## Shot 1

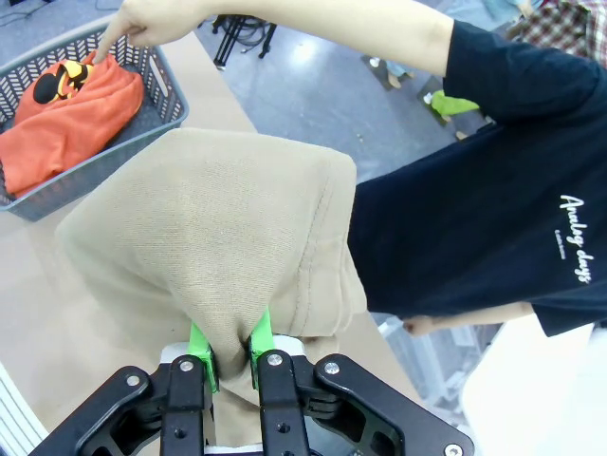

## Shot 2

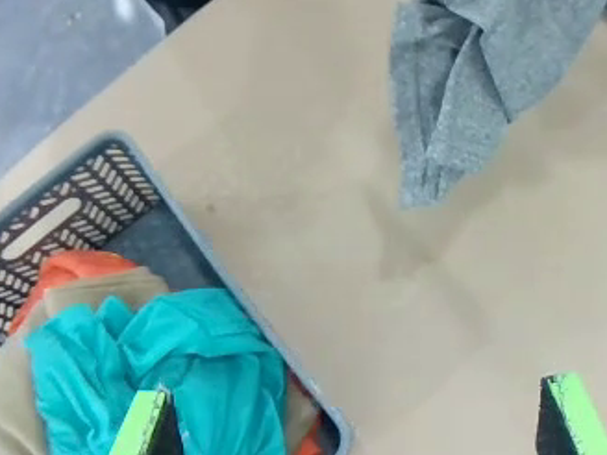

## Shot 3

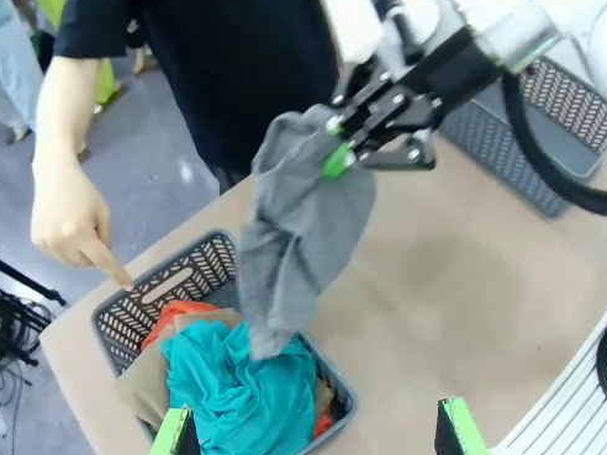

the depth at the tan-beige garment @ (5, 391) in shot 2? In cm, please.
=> 43.3 cm
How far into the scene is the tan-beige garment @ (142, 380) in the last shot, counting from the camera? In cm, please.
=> 46.4 cm
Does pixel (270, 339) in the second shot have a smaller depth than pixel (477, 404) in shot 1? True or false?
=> true
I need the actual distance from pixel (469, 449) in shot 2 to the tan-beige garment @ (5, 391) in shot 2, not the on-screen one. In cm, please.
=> 35.6 cm
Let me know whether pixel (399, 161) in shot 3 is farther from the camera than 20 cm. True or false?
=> true
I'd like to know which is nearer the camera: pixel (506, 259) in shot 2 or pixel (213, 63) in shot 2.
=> pixel (506, 259) in shot 2
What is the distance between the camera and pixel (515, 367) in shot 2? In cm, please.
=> 52.2 cm
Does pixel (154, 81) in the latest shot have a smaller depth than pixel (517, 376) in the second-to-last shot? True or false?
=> false
